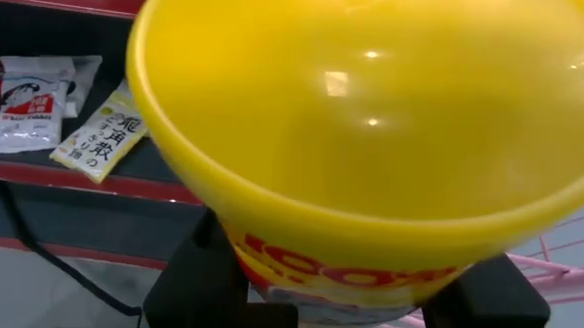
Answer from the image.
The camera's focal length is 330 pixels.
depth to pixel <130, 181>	64.0 cm
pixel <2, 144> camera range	65.0 cm
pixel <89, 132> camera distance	65.7 cm
